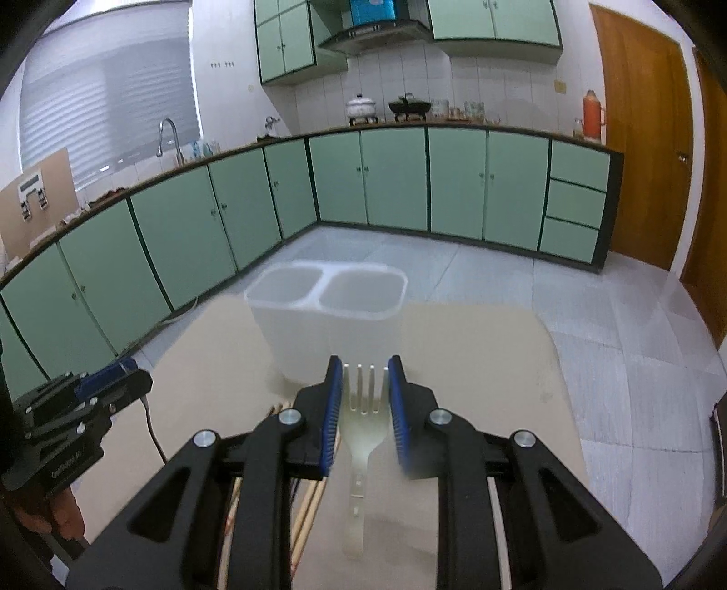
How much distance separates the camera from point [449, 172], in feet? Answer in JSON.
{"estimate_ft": 4.9}
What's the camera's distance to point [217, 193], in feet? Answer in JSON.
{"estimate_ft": 4.4}
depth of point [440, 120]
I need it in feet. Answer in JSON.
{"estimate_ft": 4.6}
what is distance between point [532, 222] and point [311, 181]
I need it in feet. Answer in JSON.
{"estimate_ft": 5.3}
